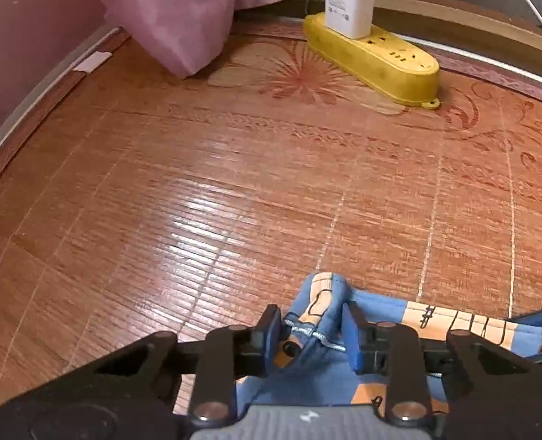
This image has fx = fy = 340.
the white charger at (349, 4) / the point at (61, 109) distance (cm)	32
the point at (384, 284) → the point at (130, 325) length (cm)	15
how much farther the point at (344, 173) is than the point at (130, 325) (cm)	4
